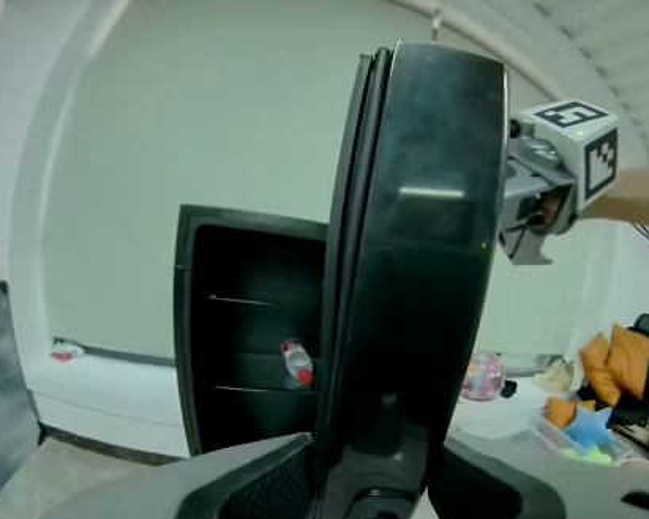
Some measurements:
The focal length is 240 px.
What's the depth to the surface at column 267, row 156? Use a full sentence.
The surface at column 267, row 156 appears at a camera distance of 101.0 cm.

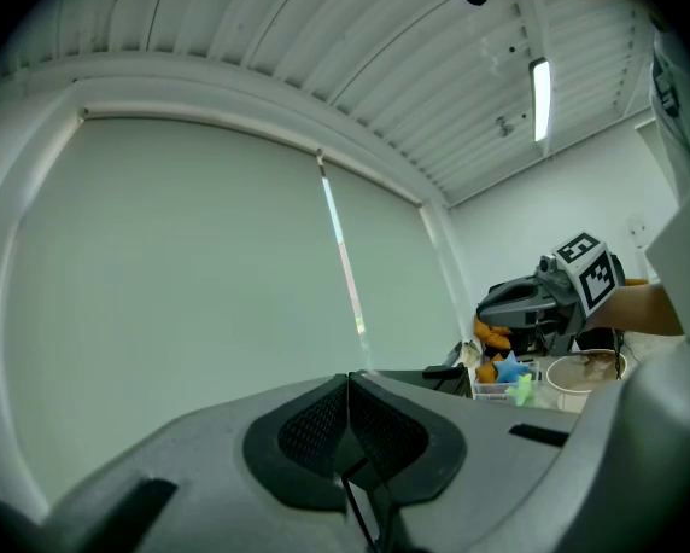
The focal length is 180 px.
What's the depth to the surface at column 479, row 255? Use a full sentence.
The surface at column 479, row 255 appears at a camera distance of 277.6 cm.

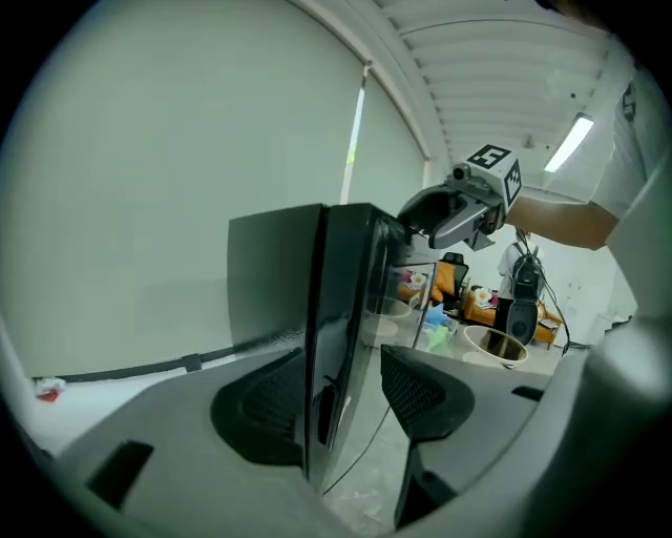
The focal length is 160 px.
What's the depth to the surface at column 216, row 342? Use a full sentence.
The surface at column 216, row 342 appears at a camera distance of 59.4 cm.

